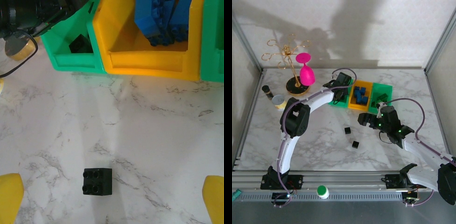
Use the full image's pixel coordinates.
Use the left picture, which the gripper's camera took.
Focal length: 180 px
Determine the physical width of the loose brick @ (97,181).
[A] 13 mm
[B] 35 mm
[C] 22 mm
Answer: B
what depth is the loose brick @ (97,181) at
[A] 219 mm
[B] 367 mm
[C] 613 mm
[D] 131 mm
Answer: A
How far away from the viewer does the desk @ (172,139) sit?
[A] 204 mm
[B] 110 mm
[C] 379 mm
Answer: A
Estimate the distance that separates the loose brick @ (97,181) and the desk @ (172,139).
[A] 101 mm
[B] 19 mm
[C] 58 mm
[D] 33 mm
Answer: A
